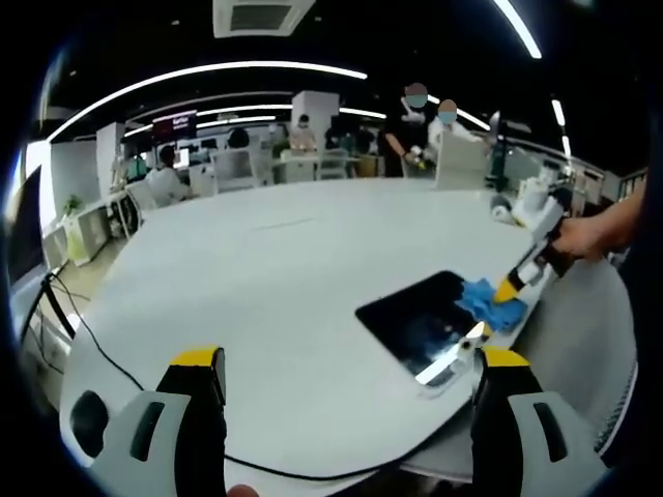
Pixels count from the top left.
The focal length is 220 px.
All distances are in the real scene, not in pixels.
1. What is the Euclidean distance between point (339, 398) and point (218, 413)? Roughly is fine.
around 16 cm
2. Quick one: depth of point (300, 428)? Roughly is fine.
around 16 cm
3. What depth does the camera see point (388, 398) at? Roughly is fine.
around 19 cm
4. Find the distance between point (468, 158) and point (300, 428). Roughly is fine.
around 159 cm
5. Roughly how far is point (388, 398) from point (202, 333) in the actual scene? Roughly is fine.
around 25 cm
6. Pick the nearer of point (202, 333) and point (218, 413).
point (218, 413)
7. Can you tell how far point (468, 158) is from the camera? Roughly is fine.
around 120 cm
